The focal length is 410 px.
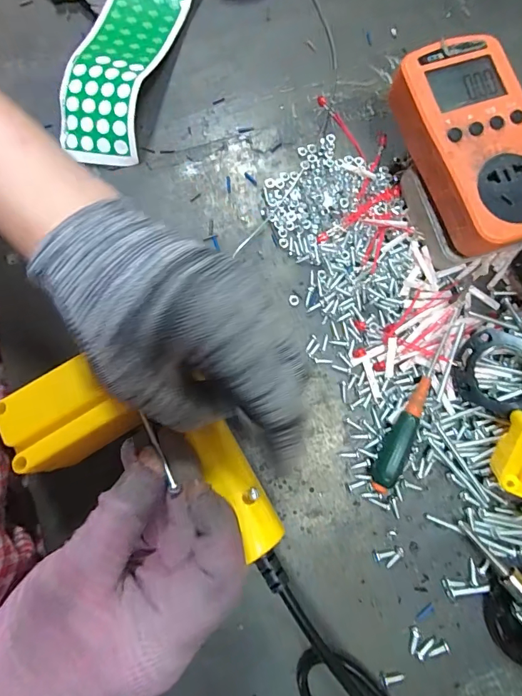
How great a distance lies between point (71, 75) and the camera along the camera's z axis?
288 mm

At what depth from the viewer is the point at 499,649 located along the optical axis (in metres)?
0.263

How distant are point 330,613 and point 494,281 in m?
0.245

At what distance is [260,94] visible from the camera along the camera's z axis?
12.20 inches

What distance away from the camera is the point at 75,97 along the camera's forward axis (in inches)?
11.39

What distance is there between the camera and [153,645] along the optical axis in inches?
7.19

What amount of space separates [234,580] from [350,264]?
0.659 ft

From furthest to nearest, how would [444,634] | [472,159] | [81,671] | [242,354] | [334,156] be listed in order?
[334,156] → [444,634] → [472,159] → [81,671] → [242,354]

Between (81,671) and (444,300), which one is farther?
(444,300)

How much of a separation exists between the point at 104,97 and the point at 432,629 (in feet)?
1.357

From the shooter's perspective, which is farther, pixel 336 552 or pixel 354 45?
pixel 354 45

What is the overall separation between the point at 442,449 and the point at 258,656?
167mm

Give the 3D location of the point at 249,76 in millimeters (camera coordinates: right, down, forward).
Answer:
(-9, -223, 313)

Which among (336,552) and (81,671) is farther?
(336,552)

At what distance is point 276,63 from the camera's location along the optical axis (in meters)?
0.313

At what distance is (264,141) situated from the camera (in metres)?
0.303

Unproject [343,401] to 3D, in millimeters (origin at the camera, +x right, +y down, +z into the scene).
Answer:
(57, 34, 280)

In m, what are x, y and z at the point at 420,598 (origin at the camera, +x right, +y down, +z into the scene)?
(0.100, 0.152, 0.267)

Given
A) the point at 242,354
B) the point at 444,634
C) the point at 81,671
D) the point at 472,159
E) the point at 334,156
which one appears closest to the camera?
the point at 242,354

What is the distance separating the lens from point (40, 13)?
12.81 inches

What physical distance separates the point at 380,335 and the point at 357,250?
6.3 centimetres

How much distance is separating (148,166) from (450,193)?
8.49 inches

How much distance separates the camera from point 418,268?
0.273 meters
